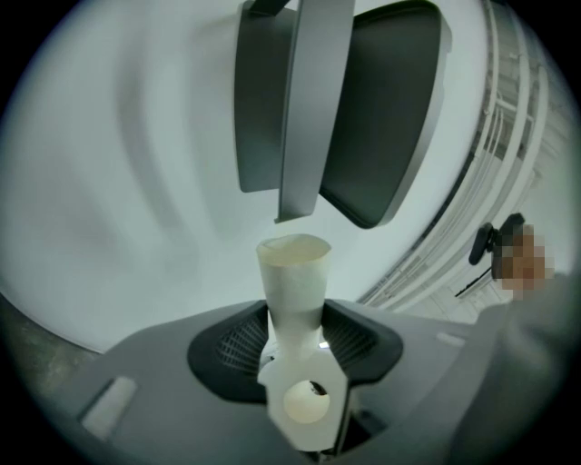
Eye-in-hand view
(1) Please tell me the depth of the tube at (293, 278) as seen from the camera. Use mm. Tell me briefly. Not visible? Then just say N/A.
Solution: 79 mm.
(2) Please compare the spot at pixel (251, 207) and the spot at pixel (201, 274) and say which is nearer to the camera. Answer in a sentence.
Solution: That's the spot at pixel (251, 207).
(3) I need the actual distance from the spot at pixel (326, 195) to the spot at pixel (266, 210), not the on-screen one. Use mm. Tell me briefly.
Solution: Best guess: 63 mm.
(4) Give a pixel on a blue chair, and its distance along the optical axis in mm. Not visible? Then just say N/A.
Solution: N/A
